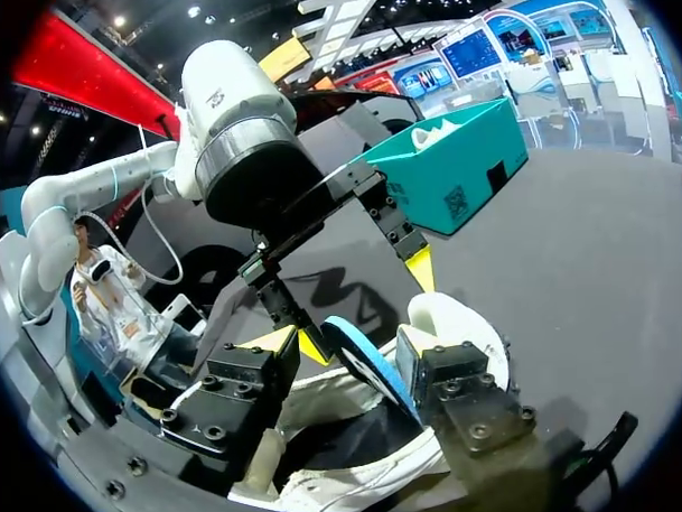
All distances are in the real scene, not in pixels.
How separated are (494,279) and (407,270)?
139 mm

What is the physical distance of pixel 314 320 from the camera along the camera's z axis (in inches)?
14.91

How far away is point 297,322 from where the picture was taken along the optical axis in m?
0.17

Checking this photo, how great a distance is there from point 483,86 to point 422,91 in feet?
5.93

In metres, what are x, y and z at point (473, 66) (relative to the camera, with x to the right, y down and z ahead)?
(3.532, -5.029, 4.092)

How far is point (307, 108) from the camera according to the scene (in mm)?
2185

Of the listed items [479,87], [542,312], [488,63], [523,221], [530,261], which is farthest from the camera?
[479,87]

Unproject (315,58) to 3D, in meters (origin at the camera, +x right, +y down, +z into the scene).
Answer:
(-0.758, -5.352, 4.819)

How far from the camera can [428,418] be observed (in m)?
0.06

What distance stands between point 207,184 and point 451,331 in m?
0.14

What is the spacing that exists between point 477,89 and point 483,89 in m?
0.17

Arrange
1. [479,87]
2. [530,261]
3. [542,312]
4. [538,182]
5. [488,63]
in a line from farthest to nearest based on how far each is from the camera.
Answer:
[479,87]
[488,63]
[538,182]
[530,261]
[542,312]

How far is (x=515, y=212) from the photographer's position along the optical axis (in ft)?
0.94

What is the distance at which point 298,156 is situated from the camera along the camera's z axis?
4.88 inches

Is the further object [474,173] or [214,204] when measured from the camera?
[474,173]

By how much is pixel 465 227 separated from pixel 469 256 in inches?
2.82

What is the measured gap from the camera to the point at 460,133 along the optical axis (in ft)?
0.97

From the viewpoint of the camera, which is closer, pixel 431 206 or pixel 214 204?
pixel 214 204

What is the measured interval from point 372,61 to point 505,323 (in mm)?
7629

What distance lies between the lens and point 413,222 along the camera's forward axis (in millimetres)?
434

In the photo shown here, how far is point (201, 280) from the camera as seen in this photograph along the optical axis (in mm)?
2303

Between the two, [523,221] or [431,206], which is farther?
[431,206]

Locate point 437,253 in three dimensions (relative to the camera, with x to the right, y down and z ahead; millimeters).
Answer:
(143, -2, 335)
